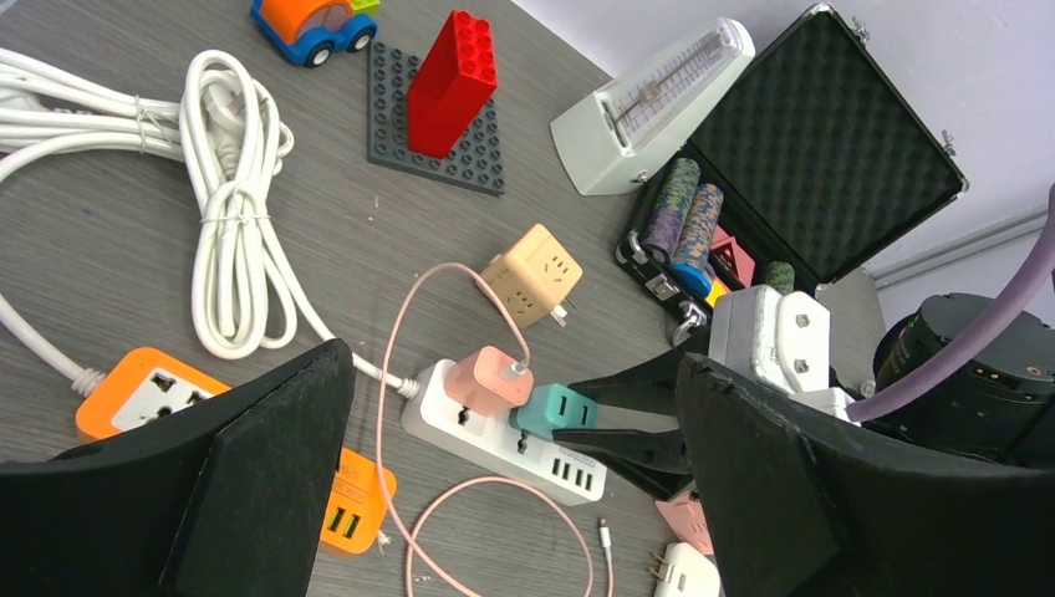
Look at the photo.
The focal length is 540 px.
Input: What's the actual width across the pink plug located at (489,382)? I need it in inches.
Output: about 1.9 inches
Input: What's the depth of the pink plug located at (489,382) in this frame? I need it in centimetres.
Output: about 33.5 centimetres
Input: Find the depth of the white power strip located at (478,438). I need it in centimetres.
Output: about 36.3 centimetres
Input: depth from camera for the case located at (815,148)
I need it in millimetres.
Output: about 658 millimetres
